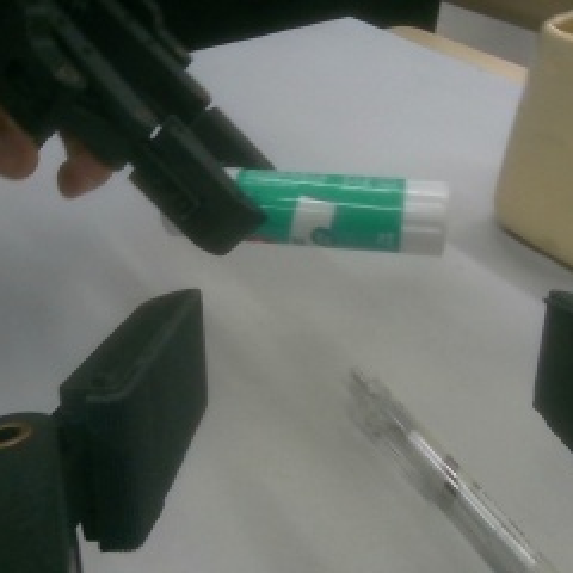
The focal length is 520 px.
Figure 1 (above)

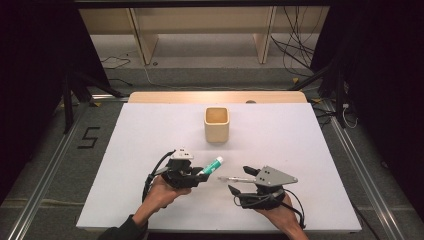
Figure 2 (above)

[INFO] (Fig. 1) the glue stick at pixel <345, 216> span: 0.060 m
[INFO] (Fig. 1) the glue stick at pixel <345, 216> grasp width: 0.023 m
